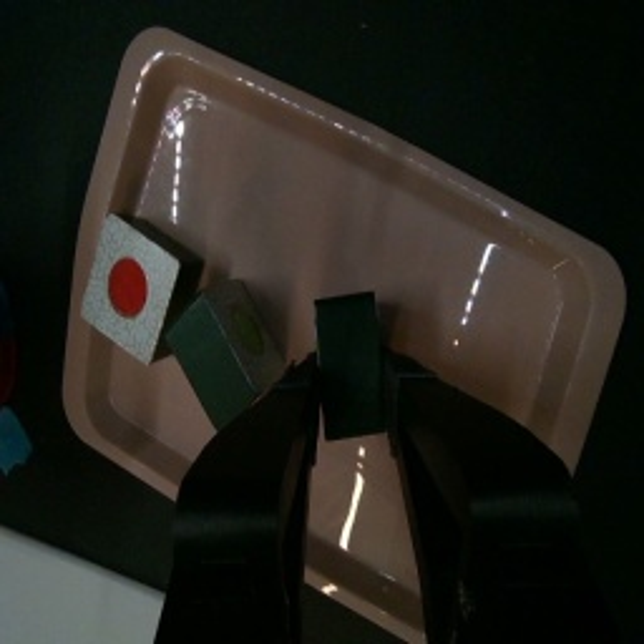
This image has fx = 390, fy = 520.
How much more distant than the point at (x=298, y=41) is the point at (x=159, y=532)? Give it in cm. No need to be exact. -> ~4 centimeters
For this image, determine the depth of the point at (x=3, y=355). Give it in cm. No need to be exact. -> ~20 centimeters
dist the point at (x=431, y=227) to the point at (x=134, y=28)? Give it in cm. No need to be exact. -> ~15 centimeters
